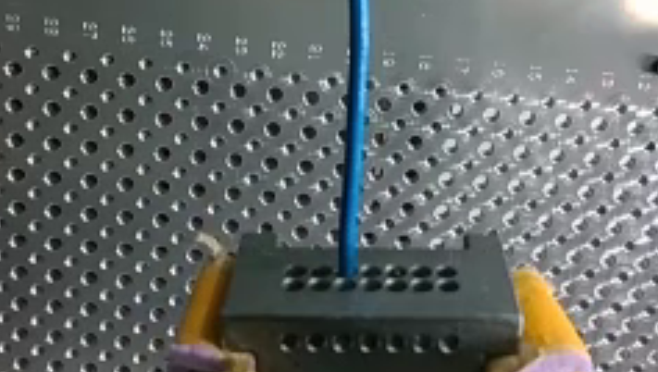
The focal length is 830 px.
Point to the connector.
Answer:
(367,295)

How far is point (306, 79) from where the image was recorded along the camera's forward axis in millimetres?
452

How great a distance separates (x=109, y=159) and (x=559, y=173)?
252 millimetres

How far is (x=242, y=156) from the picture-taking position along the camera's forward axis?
18.41 inches

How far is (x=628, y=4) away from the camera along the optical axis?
43.3 cm

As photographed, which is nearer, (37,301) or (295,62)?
(295,62)

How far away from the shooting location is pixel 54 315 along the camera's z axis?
1.651 ft

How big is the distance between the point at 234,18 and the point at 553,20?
0.555 ft

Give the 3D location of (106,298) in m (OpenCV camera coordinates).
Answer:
(-0.131, 0.066, 0.501)

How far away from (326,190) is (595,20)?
0.173 m

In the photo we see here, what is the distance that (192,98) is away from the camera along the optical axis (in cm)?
45.7

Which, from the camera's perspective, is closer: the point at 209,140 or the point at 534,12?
the point at 534,12

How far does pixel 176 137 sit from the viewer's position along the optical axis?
0.465 meters

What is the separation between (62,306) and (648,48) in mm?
363

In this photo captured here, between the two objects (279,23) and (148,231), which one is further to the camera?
(148,231)

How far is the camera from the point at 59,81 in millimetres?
456

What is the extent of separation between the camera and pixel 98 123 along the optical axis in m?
0.463

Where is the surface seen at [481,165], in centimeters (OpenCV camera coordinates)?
(8.6, -1.2, 46.5)
